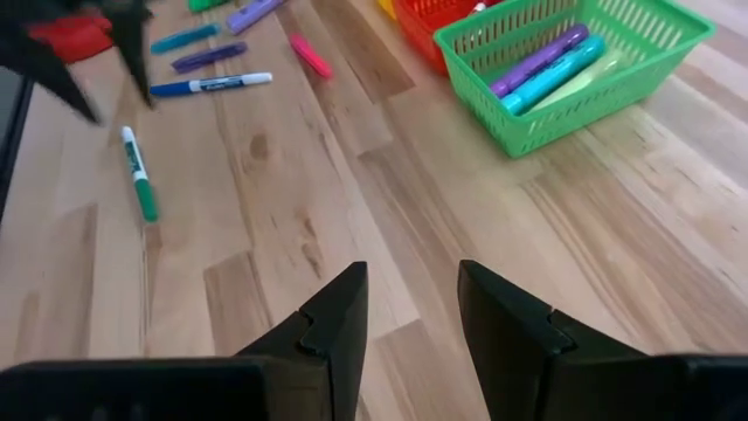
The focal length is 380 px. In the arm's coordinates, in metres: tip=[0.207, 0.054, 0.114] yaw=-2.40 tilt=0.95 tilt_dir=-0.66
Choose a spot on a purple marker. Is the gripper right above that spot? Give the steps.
Purple marker: at (573, 36)
Where the gripper would land: (449, 362)
Offset right in the picture ≈ 0.126 m
Offset up in the picture ≈ 0.248 m
Picture right, in the arm's axes = (cos(yaw), sin(yaw)) = (cos(-2.40), sin(-2.40)) = (-0.737, -0.675)
Picture up, in the arm's axes = (-sin(yaw), cos(yaw)) = (0.675, -0.737)
Move = offset right × picture right + offset up × picture up = 0.126 × (-0.737, -0.675) + 0.248 × (0.675, -0.737) = (0.075, -0.268) m
Goal = tip + move = (0.207, 0.054) + (0.075, -0.268) = (0.282, -0.214) m
Length of the move = √(0.075² + (-0.268)²) = 0.278 m
Lined up (within 0.02 m)? 0.278 ≥ 0.02, so no
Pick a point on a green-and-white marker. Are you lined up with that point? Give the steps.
Green-and-white marker: at (142, 183)
Where the gripper would land: (449, 362)
Offset right in the picture ≈ -0.253 m
Offset up in the picture ≈ 0.153 m
Picture right, in the arm's axes = (cos(yaw), sin(yaw)) = (cos(-2.40), sin(-2.40)) = (-0.737, -0.675)
Picture up, in the arm's axes = (-sin(yaw), cos(yaw)) = (0.675, -0.737)
Move = offset right × picture right + offset up × picture up = -0.253 × (-0.737, -0.675) + 0.153 × (0.675, -0.737) = (0.290, 0.058) m
Goal = tip + move = (0.207, 0.054) + (0.290, 0.058) = (0.497, 0.112) m
Length of the move = √(0.290² + 0.058²) = 0.296 m
Lined up (within 0.02 m)? 0.296 ≥ 0.02, so no
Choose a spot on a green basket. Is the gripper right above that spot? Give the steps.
Green basket: at (650, 28)
Where the gripper would land: (449, 362)
Offset right in the picture ≈ 0.169 m
Offset up in the picture ≈ 0.217 m
Picture right, in the arm's axes = (cos(yaw), sin(yaw)) = (cos(-2.40), sin(-2.40)) = (-0.737, -0.675)
Picture up, in the arm's axes = (-sin(yaw), cos(yaw)) = (0.675, -0.737)
Move = offset right × picture right + offset up × picture up = 0.169 × (-0.737, -0.675) + 0.217 × (0.675, -0.737) = (0.022, -0.274) m
Goal = tip + move = (0.207, 0.054) + (0.022, -0.274) = (0.229, -0.220) m
Length of the move = √(0.022² + (-0.274)²) = 0.275 m
Lined up (within 0.02 m)? 0.275 ≥ 0.02, so no
